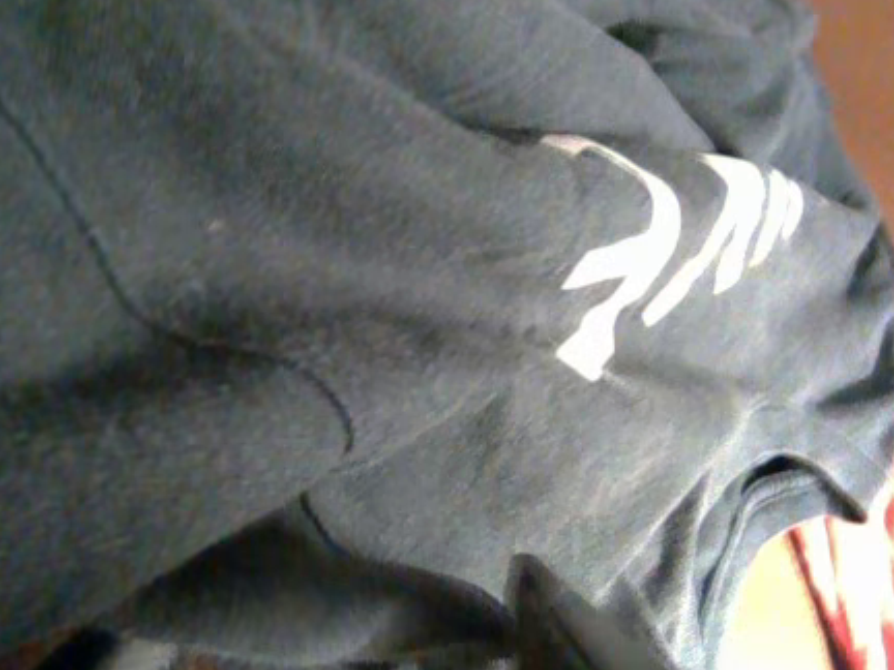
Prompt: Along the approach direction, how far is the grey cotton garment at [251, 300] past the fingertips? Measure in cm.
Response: 1.6 cm

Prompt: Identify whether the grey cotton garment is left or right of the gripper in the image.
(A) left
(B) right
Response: A

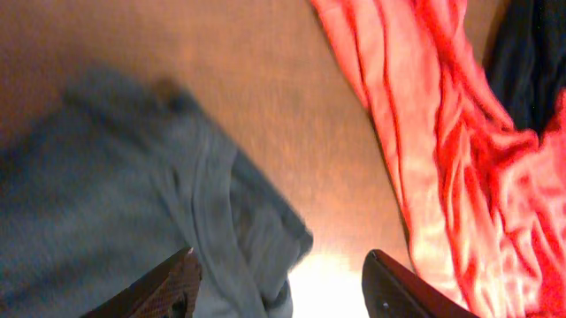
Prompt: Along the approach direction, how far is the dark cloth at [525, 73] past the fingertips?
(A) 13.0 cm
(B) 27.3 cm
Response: B

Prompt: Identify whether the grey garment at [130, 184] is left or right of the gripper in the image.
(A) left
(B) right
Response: A

